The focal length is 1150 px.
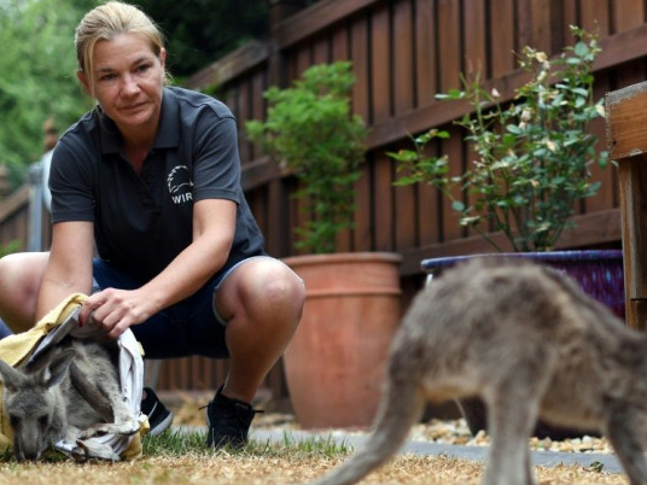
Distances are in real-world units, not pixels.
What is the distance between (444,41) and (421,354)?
4505 millimetres

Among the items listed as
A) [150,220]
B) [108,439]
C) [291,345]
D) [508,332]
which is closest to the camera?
[508,332]

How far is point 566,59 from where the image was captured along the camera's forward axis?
5.37 metres

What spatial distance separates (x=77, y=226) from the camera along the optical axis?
15.1 ft

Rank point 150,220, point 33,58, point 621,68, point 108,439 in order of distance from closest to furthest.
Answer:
point 108,439 → point 150,220 → point 621,68 → point 33,58

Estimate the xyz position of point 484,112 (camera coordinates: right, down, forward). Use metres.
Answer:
(0.92, -0.74, 6.56)

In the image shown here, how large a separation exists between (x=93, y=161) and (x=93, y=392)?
1057 millimetres

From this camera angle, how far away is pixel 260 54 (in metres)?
8.67

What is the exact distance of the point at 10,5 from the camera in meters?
25.6

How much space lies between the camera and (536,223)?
5.47 metres

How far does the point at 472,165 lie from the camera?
6385 millimetres

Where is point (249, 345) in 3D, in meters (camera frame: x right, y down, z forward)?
(-0.29, 0.41, 4.53)

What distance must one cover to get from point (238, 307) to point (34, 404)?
894 millimetres

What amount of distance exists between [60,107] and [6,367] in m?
11.6

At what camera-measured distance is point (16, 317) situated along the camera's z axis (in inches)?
188

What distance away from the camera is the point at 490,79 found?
21.4 ft

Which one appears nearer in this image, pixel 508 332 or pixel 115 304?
pixel 508 332

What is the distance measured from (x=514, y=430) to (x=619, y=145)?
2.10m

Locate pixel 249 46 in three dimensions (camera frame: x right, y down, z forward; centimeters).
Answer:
(-57, -150, 884)

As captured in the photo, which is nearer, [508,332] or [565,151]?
[508,332]

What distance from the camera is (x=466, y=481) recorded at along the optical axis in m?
3.30

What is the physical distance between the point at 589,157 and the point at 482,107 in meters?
0.99

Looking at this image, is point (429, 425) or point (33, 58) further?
point (33, 58)
